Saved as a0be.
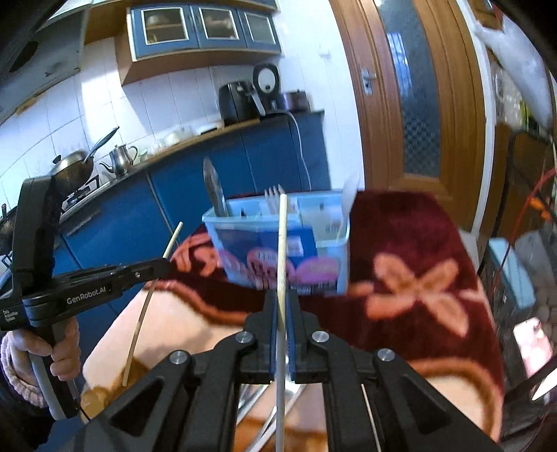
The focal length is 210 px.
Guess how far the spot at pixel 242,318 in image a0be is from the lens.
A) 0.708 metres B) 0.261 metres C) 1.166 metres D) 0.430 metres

B

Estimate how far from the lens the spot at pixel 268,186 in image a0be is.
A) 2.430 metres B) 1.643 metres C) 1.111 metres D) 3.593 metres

C

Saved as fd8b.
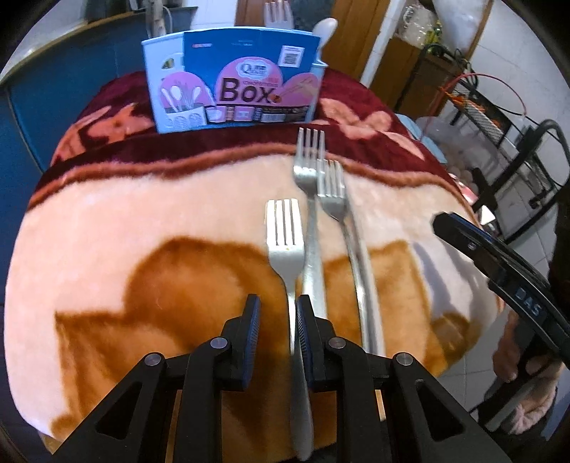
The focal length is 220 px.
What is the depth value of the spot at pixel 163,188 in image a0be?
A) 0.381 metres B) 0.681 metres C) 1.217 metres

B

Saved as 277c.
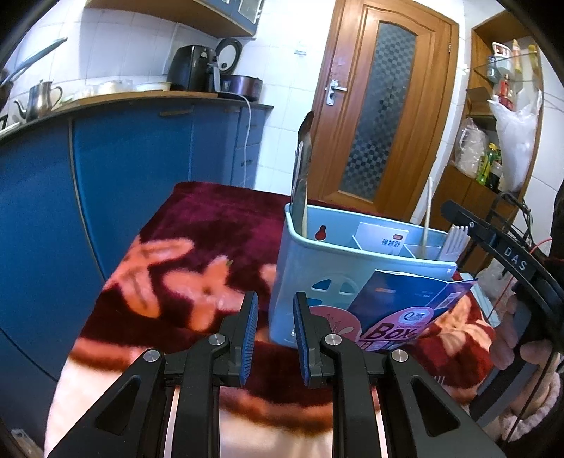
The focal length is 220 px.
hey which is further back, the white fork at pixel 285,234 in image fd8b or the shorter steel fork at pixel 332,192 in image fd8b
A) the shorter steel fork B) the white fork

A

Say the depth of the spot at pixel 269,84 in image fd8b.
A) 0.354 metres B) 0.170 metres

B

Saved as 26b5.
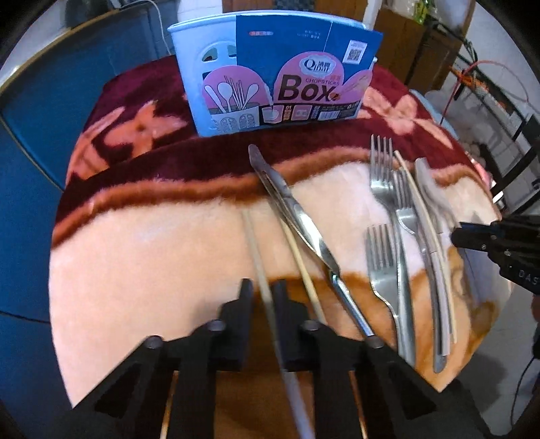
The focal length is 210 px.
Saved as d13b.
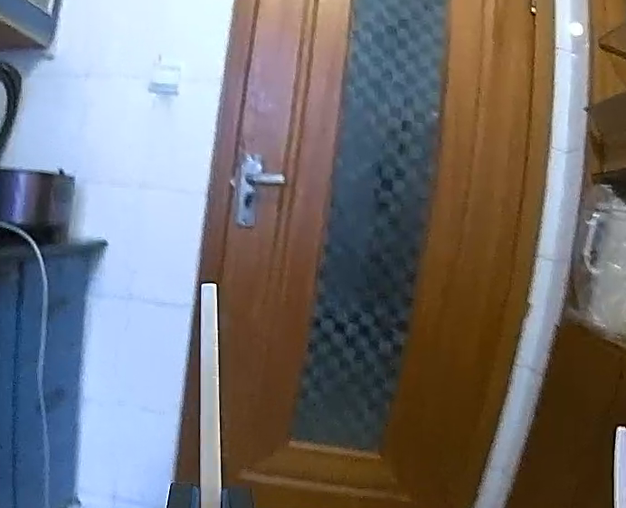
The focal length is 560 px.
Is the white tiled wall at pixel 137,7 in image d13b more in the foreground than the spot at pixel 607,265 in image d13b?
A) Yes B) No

B

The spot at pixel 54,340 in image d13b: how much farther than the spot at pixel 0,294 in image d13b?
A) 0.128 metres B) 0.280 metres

B

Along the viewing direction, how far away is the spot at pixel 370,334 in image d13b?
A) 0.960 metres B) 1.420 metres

B

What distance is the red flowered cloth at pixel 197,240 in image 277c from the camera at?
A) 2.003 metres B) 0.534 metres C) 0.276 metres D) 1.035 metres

C

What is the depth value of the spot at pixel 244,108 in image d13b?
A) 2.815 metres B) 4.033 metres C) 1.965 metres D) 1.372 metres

D

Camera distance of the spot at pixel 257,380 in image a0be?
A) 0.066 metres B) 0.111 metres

A

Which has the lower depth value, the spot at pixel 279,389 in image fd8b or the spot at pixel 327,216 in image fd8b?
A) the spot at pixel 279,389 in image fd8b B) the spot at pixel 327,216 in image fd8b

A

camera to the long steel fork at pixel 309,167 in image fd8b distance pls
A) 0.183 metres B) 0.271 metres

A

